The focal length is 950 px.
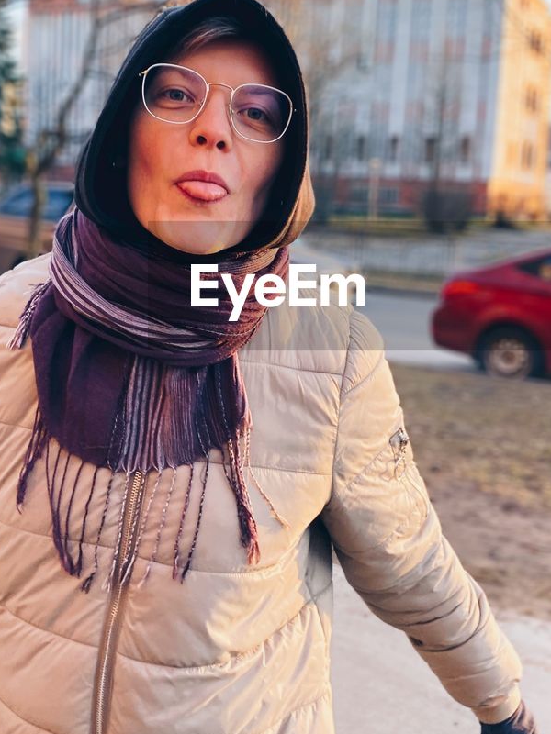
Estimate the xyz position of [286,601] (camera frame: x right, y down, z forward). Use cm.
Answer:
(2, 34, 143)

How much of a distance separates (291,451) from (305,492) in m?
0.06

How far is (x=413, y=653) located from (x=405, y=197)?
25234 millimetres

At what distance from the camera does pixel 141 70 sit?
1.33m

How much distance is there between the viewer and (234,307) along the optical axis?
53.2 inches

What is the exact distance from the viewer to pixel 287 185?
1415 millimetres

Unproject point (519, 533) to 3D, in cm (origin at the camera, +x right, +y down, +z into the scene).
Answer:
(114, 78, 452)

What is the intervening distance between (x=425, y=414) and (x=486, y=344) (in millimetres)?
2711

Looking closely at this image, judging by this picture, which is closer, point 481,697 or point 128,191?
point 128,191

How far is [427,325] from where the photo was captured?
47.2 ft

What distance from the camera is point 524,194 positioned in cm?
3103

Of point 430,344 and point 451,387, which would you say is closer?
point 451,387

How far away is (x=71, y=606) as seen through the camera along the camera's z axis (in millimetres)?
1310

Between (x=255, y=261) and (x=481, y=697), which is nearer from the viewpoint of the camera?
(x=255, y=261)

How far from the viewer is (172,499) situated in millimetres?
1314

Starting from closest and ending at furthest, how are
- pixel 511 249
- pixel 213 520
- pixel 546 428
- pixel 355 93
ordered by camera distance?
1. pixel 213 520
2. pixel 546 428
3. pixel 511 249
4. pixel 355 93

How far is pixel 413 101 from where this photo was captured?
3154 centimetres

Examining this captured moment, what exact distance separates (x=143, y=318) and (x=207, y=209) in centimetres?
18

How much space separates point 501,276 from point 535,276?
13.2 inches

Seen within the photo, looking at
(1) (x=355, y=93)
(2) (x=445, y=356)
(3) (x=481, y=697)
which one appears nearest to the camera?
(3) (x=481, y=697)

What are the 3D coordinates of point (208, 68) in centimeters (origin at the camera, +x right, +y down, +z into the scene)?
(-10, -43, 134)

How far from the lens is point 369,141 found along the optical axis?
29558 millimetres

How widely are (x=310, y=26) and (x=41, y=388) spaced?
14.6 metres
